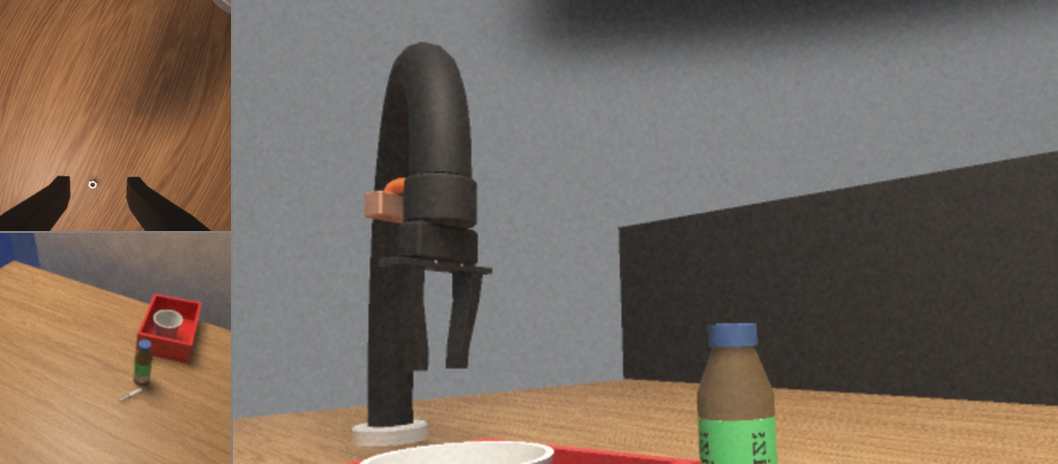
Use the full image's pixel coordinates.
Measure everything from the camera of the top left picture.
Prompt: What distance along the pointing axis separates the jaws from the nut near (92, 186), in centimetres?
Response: 9.9

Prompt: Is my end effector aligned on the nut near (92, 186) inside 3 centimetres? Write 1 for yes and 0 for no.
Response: 0

